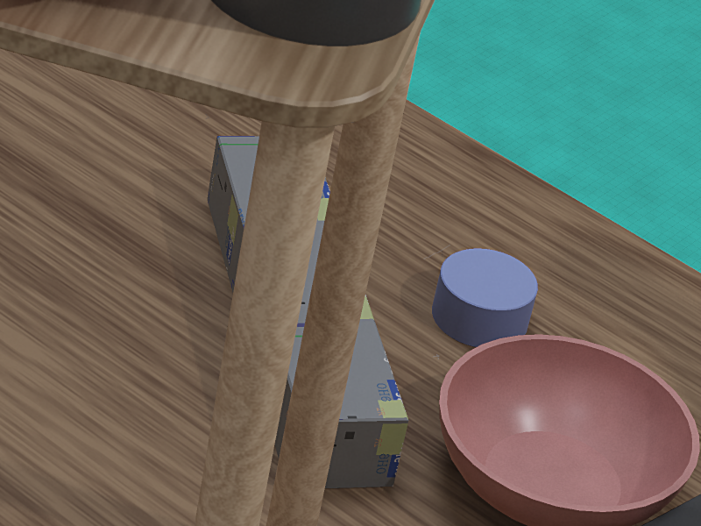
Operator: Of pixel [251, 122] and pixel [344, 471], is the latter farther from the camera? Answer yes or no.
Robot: No.
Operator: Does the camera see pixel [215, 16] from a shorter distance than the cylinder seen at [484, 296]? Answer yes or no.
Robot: Yes.
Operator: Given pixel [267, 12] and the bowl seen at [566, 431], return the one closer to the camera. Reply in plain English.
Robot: Looks like pixel [267, 12].
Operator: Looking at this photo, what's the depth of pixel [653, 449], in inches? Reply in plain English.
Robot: The camera is 38.4 inches from pixel [653, 449].
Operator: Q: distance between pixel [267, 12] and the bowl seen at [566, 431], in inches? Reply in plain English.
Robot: Around 16.7 inches, point to point.
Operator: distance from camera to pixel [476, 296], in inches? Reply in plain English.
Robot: 40.5 inches or so.
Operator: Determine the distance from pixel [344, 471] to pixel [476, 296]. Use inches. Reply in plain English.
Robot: The distance is about 4.8 inches.
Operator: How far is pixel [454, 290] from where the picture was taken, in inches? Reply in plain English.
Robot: 40.5 inches.
